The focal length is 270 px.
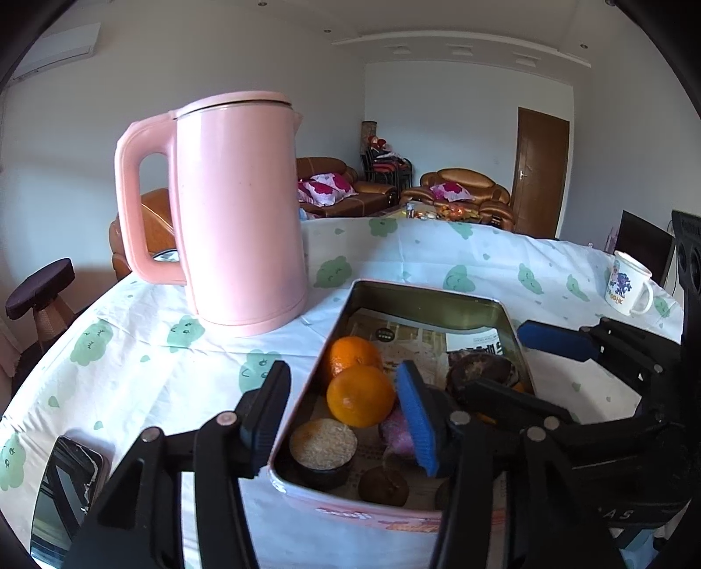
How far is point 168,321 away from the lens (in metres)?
0.264

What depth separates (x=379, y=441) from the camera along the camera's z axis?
0.519 ft

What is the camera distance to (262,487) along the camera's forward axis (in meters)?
0.129

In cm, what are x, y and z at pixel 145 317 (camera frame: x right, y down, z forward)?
(-23.4, 2.1, 25.4)

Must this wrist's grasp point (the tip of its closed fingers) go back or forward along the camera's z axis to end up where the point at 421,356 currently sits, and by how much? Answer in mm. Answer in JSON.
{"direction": "forward", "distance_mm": 100}

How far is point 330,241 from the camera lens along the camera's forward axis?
14.90 inches

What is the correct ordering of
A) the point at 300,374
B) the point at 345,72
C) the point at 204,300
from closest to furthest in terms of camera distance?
the point at 300,374, the point at 204,300, the point at 345,72

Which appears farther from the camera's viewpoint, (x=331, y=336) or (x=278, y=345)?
(x=278, y=345)

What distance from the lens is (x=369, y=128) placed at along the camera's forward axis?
3946 mm

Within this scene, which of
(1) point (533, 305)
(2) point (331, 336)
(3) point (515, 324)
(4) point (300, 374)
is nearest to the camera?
(2) point (331, 336)

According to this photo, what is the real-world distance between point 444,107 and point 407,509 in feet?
15.300

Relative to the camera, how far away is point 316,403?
0.541ft

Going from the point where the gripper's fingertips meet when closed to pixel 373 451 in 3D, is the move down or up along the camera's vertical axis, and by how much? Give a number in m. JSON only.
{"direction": "down", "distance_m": 0.063}

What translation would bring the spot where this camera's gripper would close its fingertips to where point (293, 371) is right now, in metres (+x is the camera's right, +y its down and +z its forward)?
(-0.041, 0.026, 0.086)

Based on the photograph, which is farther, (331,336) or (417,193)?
(417,193)

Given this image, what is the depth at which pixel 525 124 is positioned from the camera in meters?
2.679

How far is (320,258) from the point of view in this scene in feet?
1.213

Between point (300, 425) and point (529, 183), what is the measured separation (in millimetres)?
4524

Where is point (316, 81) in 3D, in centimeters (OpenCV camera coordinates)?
(-36.2, -298.2, 275.5)

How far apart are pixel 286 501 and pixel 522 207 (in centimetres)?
454.5

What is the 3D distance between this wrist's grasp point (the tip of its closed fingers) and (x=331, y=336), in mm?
55

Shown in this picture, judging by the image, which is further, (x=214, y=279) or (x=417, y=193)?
(x=417, y=193)

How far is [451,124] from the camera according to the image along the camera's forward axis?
128.73 inches

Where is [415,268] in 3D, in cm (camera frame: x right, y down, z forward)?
(10.2, -4.4, 36.6)

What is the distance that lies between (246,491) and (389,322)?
0.201 meters

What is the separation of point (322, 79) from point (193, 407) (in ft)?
13.534

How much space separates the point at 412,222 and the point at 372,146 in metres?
4.093
